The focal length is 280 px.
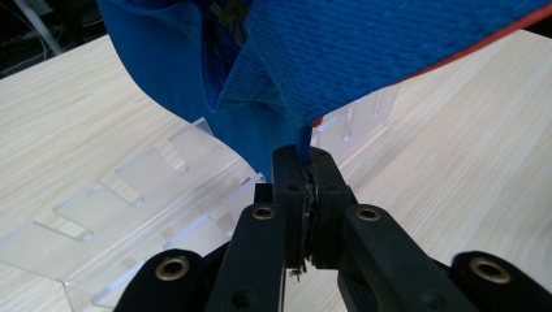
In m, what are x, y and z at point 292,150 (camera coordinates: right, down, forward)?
(0.007, -0.003, 0.120)

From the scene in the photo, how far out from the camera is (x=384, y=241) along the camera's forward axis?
6.3 centimetres

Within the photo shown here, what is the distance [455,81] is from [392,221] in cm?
30.5

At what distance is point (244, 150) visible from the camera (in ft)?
0.644

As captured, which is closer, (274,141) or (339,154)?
(274,141)

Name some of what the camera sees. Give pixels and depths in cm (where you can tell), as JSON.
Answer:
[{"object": "blue cloth", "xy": [339, 59], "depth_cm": 6.9}, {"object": "clear rack", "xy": [132, 195]}]

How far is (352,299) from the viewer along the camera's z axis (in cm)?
7.2

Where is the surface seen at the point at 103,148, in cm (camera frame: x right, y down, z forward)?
(-17.0, -0.7, 27.6)

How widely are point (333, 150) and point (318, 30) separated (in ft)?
0.563

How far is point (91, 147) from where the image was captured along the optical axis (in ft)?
0.912

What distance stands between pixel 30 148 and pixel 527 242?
0.441 meters

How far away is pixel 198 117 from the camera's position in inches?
7.92

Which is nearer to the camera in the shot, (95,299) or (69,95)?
(95,299)

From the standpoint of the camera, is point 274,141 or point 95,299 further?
point 274,141

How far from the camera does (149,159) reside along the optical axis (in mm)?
189

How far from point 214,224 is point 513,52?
393 mm

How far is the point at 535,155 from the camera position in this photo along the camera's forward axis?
0.245 m

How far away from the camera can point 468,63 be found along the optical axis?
32.5 centimetres
